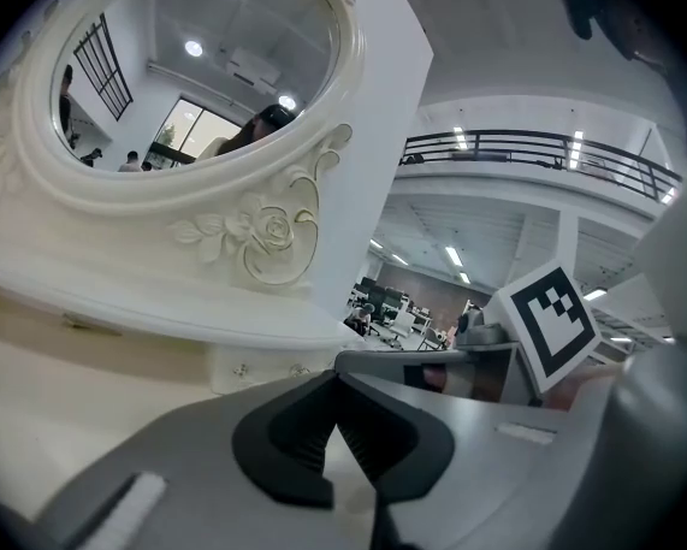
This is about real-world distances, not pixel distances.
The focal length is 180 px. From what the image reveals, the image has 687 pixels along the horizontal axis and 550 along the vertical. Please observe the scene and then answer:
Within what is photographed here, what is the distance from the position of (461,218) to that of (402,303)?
2.633 metres

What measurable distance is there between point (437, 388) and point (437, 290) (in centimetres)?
540.7

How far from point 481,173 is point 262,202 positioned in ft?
8.939

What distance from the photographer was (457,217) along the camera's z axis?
2.920 m

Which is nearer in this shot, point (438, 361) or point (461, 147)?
point (438, 361)

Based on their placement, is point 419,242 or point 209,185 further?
point 419,242

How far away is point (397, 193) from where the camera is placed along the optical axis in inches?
108.86

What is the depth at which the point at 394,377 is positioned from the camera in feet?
0.363

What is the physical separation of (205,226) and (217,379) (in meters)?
0.184

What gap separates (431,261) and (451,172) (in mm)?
3039

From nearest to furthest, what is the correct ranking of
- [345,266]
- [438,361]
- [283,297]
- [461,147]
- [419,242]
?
1. [438,361]
2. [283,297]
3. [345,266]
4. [461,147]
5. [419,242]

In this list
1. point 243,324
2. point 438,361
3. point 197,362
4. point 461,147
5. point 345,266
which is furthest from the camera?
point 461,147

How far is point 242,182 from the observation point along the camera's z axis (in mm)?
200

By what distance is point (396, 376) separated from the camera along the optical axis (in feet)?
0.360

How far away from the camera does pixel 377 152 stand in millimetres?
403

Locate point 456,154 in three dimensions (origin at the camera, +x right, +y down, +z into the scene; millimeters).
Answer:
(1857, -1983, 2428)

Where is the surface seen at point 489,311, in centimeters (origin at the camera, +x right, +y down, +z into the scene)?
(10.9, 2.6, 11.4)

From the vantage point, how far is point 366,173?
398mm

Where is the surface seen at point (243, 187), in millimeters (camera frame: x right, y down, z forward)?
(-128, -116, 205)

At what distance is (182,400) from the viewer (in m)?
0.118

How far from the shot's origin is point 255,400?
58 mm

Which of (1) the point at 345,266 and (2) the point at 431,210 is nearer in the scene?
(1) the point at 345,266

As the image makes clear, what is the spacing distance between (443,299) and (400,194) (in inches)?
129.75
